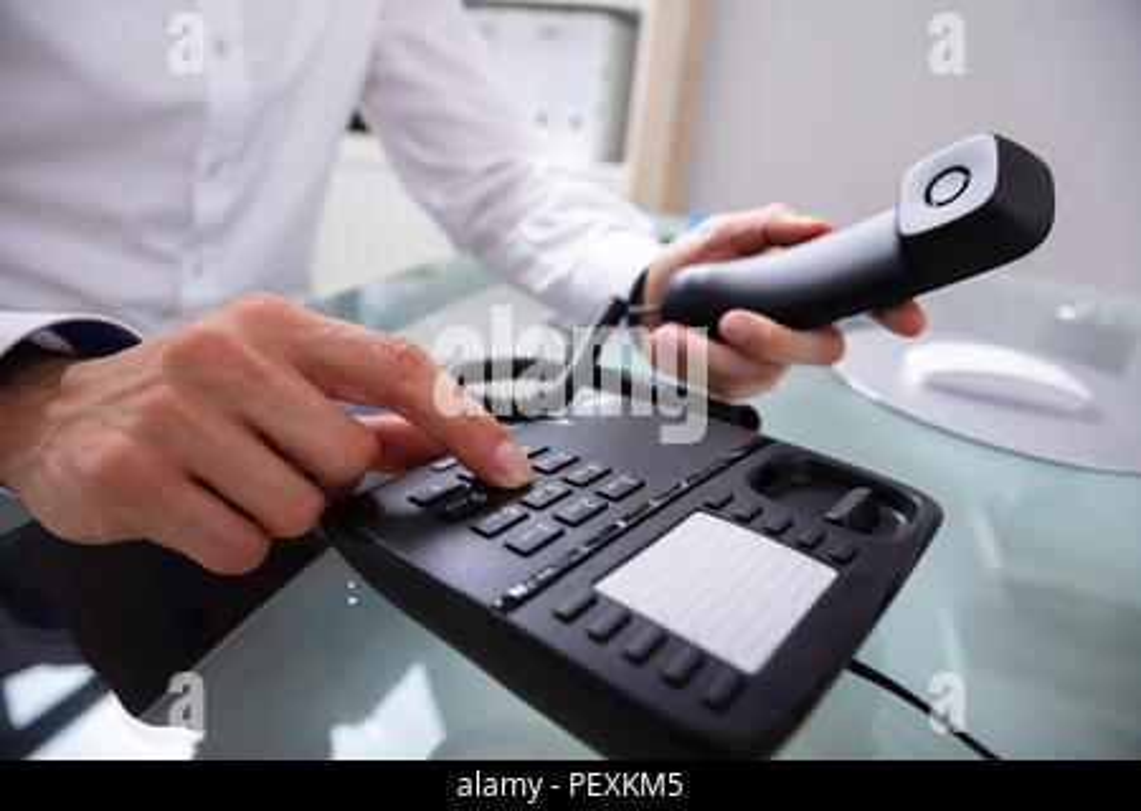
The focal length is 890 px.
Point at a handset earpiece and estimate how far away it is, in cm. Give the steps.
Position in the image: (886, 247)
Endpoints: (663, 318), (1053, 186)
Size in the image = sqrt((1053 - 663)^2 + (318 - 186)^2) = 412 px
True size ≈ 17.0 cm
Distance = focal length * true size / size in the image = 890 * 17.0 / 412 = 36.7 cm
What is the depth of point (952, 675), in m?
0.312
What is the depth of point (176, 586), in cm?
32.5
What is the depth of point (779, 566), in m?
0.287
